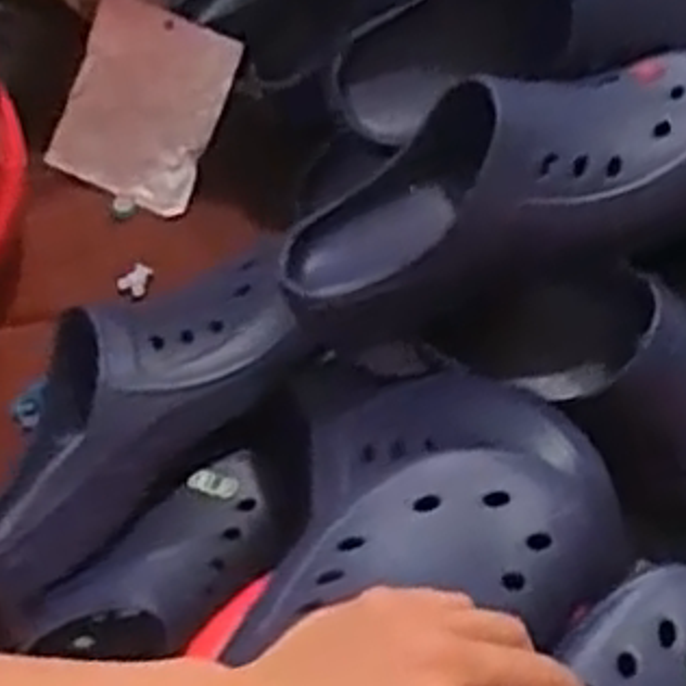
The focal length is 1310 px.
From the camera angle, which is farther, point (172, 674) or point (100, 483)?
point (100, 483)

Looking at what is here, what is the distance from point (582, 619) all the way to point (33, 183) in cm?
64.3

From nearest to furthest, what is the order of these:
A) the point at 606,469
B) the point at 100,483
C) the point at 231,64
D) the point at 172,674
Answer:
the point at 172,674
the point at 606,469
the point at 100,483
the point at 231,64

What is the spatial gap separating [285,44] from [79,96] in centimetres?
17.2

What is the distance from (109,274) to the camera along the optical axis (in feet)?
3.376

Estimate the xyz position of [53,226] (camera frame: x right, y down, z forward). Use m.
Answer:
(-0.227, -0.091, 1.050)

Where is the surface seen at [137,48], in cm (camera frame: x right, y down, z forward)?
(-15.5, -22.4, 100.9)

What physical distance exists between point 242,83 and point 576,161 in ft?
1.144

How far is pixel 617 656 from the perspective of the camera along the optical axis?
564 mm

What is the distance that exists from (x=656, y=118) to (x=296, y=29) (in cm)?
32.8

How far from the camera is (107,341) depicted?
34.15 inches

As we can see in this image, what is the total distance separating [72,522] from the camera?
32.35 inches

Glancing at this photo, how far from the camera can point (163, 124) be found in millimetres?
1024

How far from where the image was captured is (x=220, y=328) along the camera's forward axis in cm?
86.4

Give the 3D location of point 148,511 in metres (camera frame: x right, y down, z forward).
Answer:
(-0.122, 0.106, 0.839)

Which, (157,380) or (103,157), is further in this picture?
(103,157)

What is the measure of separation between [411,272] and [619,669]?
260 millimetres

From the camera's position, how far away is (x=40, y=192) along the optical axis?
1.053 metres

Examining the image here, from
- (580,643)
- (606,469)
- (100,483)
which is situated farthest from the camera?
(100,483)

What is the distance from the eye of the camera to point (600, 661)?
0.564 meters

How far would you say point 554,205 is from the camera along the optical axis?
0.737 meters

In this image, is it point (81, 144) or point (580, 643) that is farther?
point (81, 144)

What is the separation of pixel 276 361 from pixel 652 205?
260mm
